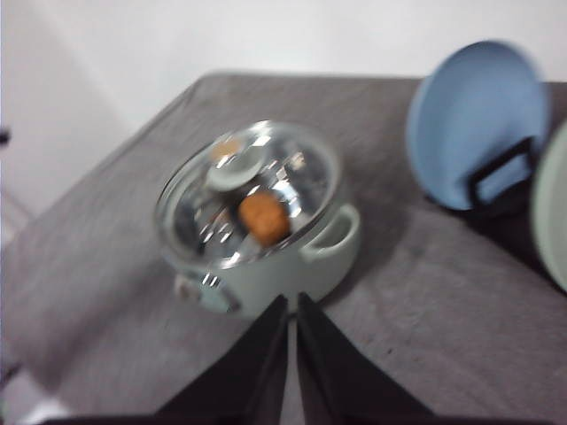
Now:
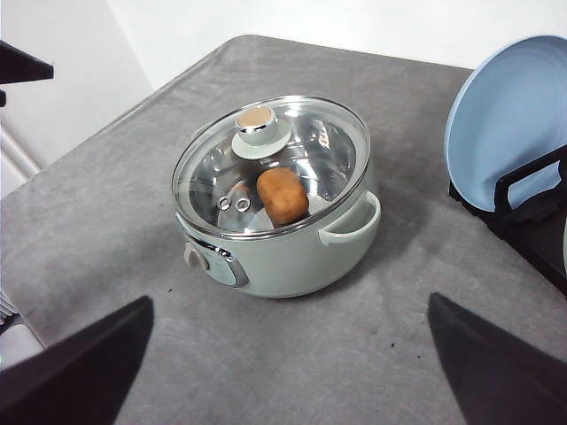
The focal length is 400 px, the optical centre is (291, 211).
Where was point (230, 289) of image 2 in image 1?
[223, 316]
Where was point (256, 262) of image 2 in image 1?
[245, 286]
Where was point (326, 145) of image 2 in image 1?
[299, 166]
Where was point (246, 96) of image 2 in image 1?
[221, 128]
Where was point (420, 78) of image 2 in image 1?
[385, 91]
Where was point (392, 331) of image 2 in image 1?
[387, 338]
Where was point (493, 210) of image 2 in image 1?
[467, 208]
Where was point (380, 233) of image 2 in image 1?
[364, 243]
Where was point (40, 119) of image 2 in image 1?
[22, 174]
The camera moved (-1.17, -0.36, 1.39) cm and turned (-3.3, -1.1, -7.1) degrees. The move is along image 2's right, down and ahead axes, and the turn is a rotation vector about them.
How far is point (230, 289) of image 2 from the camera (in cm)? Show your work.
Same point in image 1: (223, 316)
Lens distortion: small
Corrected for the turn = (223, 316) rotated by (3.3, 1.1, 7.1) degrees = (221, 283)
Shift in x = 221 - 230 = -9 px, too small to triangulate
Depth ≈ 52.7 cm
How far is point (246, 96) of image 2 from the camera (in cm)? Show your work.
Same point in image 1: (221, 128)
Lens distortion: small
Corrected for the turn = (221, 128) rotated by (3.3, 1.1, 7.1) degrees = (240, 96)
Shift in x = 240 - 246 = -6 px, too small to triangulate
Depth ≈ 84.8 cm
